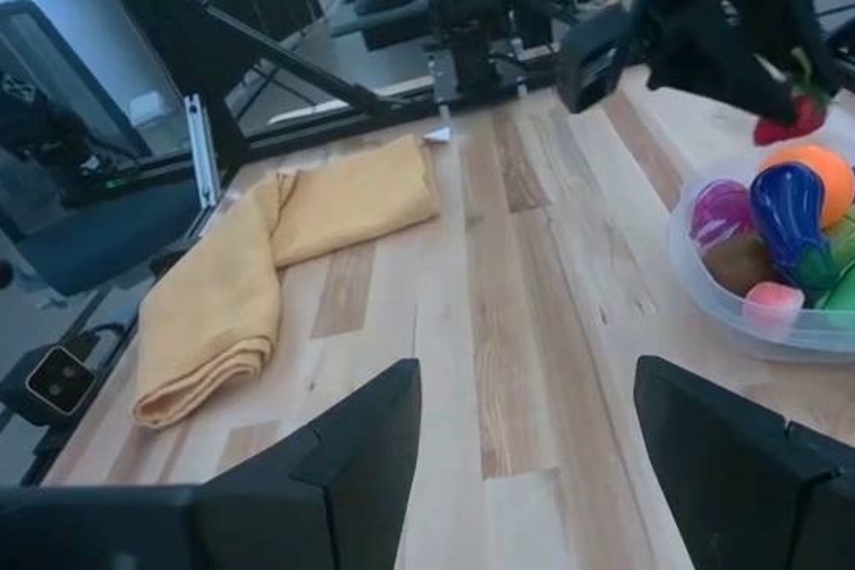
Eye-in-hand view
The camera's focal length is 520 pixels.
How far does the tupperware @ [795, 331] sit from the gripper fingertips? Answer in a sentence. That's about 21.7 centimetres.
